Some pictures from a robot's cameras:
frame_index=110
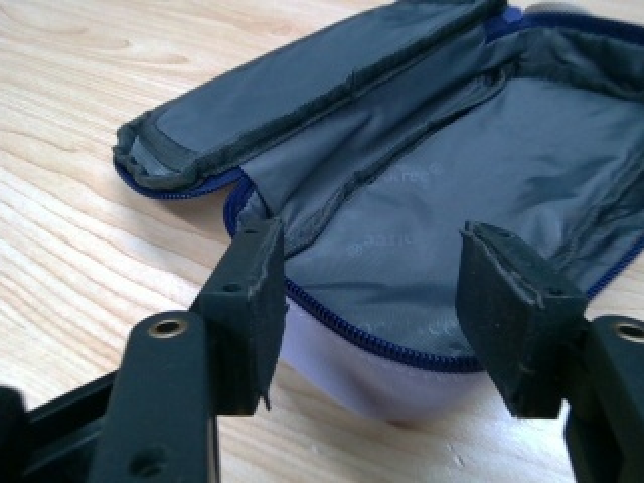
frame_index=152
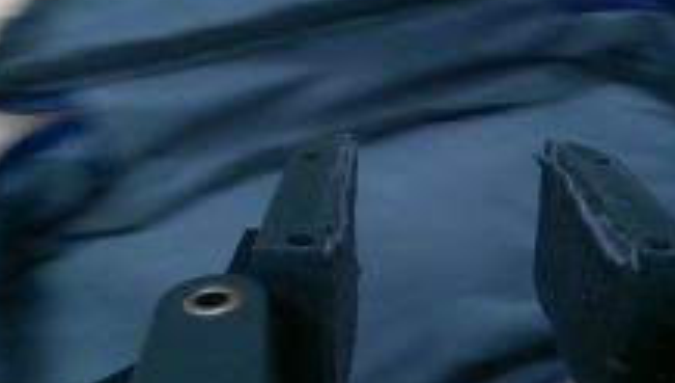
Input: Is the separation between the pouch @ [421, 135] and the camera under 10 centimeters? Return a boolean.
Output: False
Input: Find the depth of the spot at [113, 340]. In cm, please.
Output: Somewhere near 18.8 centimeters.
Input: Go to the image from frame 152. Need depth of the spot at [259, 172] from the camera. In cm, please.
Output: Approximately 22.3 centimeters.
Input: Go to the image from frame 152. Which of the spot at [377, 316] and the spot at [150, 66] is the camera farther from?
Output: Looks like the spot at [150, 66].
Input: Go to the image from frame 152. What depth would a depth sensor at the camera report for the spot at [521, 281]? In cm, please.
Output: Maybe 19.0 centimeters.
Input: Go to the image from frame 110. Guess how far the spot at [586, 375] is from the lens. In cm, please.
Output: It's about 6.7 centimeters away.
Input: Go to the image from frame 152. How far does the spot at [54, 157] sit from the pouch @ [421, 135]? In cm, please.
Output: approx 11.8 centimeters
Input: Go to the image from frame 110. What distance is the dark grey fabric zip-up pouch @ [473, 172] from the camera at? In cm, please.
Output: 21.3 centimeters from the camera.
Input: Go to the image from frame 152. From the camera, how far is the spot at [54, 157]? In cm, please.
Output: Depth: 22.1 centimeters.
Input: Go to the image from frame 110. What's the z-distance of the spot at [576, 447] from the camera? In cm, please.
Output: Estimated at 6.7 centimeters.
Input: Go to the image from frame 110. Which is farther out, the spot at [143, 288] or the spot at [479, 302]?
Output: The spot at [143, 288] is farther.
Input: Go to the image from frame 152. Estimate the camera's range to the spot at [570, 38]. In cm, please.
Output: 24.4 centimeters from the camera.
